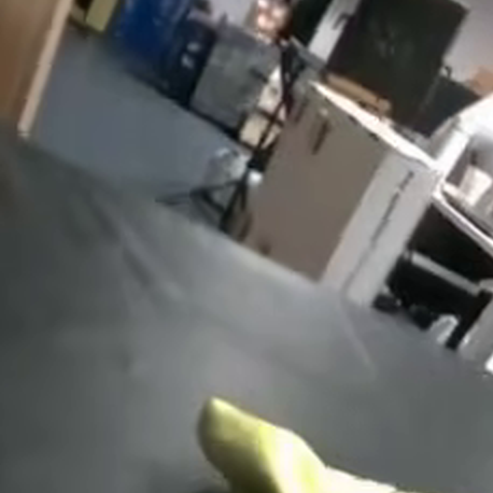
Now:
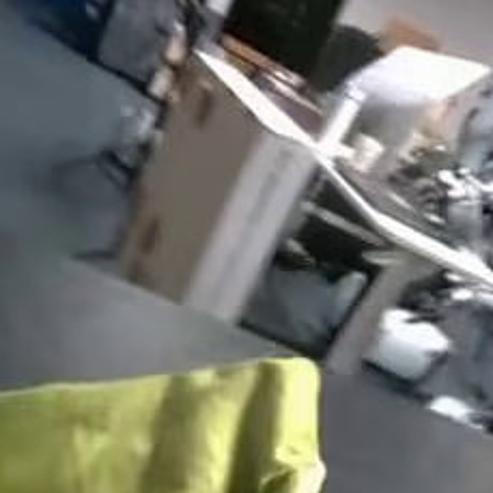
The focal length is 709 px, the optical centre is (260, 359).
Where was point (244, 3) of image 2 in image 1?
[351, 41]
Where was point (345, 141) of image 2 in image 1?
[451, 176]
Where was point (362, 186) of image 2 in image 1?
[475, 216]
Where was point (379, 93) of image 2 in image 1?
[484, 131]
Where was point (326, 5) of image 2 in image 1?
[436, 42]
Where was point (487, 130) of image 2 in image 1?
out of view
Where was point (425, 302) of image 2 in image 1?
out of view
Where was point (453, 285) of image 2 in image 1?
out of view
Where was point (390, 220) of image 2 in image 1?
out of view
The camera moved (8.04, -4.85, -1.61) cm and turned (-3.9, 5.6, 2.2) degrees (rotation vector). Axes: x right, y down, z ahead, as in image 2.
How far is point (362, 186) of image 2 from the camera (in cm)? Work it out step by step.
In image 1: (475, 216)
Lens distortion: small
Without the rotation = (475, 216) rotated by (3.9, -5.6, -2.2) degrees = (398, 162)
Parallax in x = 398 − 362 = 36 px
Pixels from centre = 398 − 260 = 138 px
Depth = (focal length × move right − pixels from centre × move ahead) ÷ parallax = (709 × 8.04 − 138 × (-1.61)) ÷ 36 = (5700.36 − (-222.18)) ÷ 36 = 5922.54 ÷ 36 = 164.5 cm
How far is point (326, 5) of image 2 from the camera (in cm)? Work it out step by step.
In image 1: (436, 42)
Lens distortion: small
Without the rotation = (436, 42) rotated by (3.9, -5.6, -2.2) degrees = (355, -17)
Parallax in x = 355 − 326 = 29 px
Pixels from centre = 355 − 260 = 95 px
Depth = (focal length × move right − pixels from centre × move ahead) ÷ parallax = (709 × 8.04 − 95 × (-1.61)) ÷ 29 = (5700.36 − (-152.95)) ÷ 29 = 5853.31 ÷ 29 = 201.8 cm
